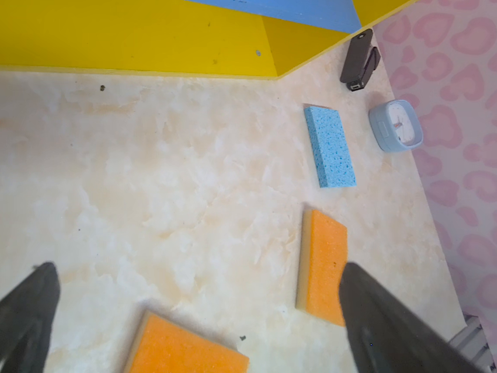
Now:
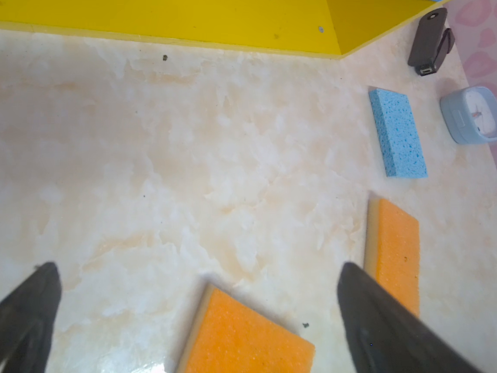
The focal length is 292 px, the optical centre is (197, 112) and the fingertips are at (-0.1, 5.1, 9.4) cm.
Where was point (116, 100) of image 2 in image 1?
[49, 134]
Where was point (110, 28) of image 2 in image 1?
[43, 63]
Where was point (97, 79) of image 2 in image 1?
[29, 114]
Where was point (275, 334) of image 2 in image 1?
[211, 351]
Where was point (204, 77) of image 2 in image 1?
[143, 104]
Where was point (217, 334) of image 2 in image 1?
[152, 360]
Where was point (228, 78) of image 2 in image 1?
[167, 104]
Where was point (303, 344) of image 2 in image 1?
[238, 358]
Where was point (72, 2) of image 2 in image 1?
[0, 37]
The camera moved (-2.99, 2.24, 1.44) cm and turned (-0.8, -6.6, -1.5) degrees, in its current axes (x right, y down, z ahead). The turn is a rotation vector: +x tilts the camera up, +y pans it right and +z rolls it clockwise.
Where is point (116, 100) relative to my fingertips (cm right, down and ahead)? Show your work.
In image 1: (49, 134)
Lens distortion: small
Corrected for the turn = (49, 134) rotated by (0.8, 6.6, 1.5) degrees = (89, 126)
Shift in x = 89 − 116 = -27 px
Pixels from centre = 89 − 197 = -108 px
Depth = (focal length × move right − pixels from centre × move ahead) ÷ shift = (292 × (-2.99) − (-108) × 1.44) ÷ (-27) = (-873.08 − (-155.52)) ÷ (-27) = -717.56 ÷ (-27) = 26.6 cm
Right of the camera = (x − centre x) × depth ÷ focal length = (116 − 197) × 26.6 ÷ 292 = -7.4 cm
Down from the camera = (y − centre y) × depth ÷ focal length = (100 − 112) × 26.6 ÷ 292 = -1.1 cm
From the fingertips = (right, down, depth) − fingertips = (-7.4, -1.1, 26.6) − (-0.1, 5.1, 9.4) = (-7.3, -6.2, 17.2) cm
Would the fingertips close on that exact spot? no
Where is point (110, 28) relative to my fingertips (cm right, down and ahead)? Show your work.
In image 1: (43, 63)
Lens distortion: small, but non-square pixels can throw off triangulation
Depth by eye ≈ 27.3 cm
Right of the camera ≈ -8.1 cm
Down from the camera ≈ -7.3 cm
From the fingertips = (right, down, depth) − fingertips = (-8.1, -7.3, 27.3) − (-0.1, 5.1, 9.4) = (-8.0, -12.4, 17.9) cm
Would the fingertips close on that exact spot? no
